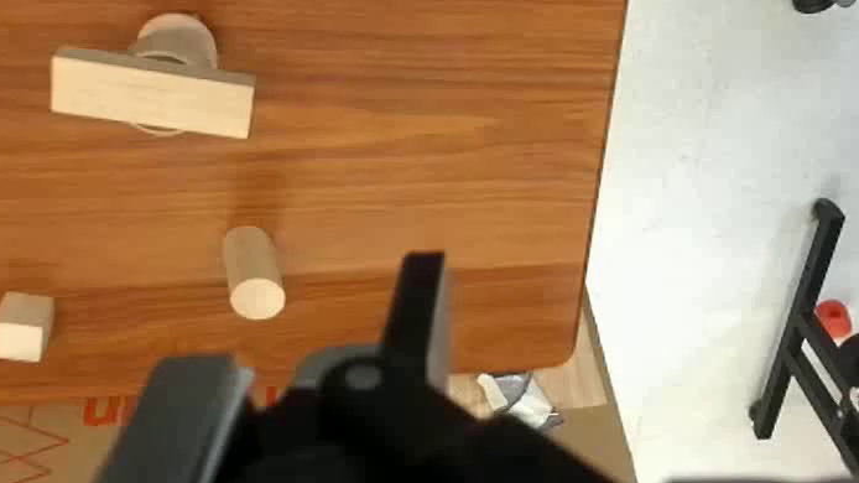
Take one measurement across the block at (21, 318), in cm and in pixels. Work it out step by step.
Actual size ≈ 4.1 cm
Opposite edges: (16, 359), (25, 293)
Size in pixels = √((25 − 16)² + (359 − 293)²) = 67 px
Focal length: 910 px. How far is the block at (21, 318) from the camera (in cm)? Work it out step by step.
Distance from the camera = focal length × actual size ÷ size in pixels = 910 × 4.1 ÷ 67 = 55.7 cm
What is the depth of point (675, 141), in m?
1.516
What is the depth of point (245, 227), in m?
0.576
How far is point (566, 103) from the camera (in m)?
0.573
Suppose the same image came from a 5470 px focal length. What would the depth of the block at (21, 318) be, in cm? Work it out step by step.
Distance from the camera = focal length × actual size ÷ size in pixels = 5470 × 4.1 ÷ 67 = 334.7 cm
